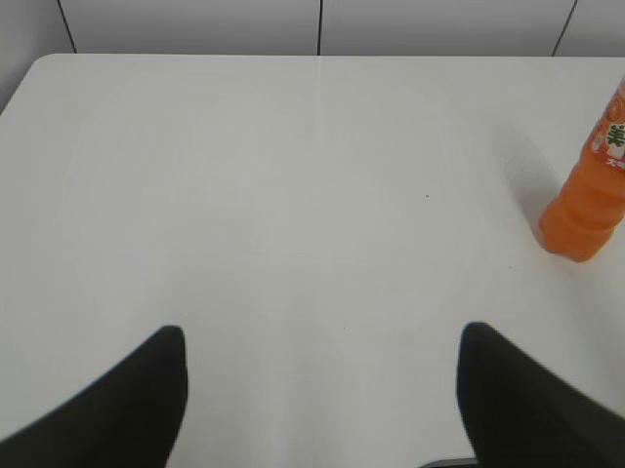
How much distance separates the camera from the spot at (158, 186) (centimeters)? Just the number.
50.7
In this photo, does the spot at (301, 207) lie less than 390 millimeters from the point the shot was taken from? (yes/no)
No.
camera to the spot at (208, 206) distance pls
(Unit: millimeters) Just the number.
490
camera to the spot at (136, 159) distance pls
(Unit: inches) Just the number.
21.0
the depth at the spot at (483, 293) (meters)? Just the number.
0.431
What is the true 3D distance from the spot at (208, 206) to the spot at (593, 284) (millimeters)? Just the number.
374
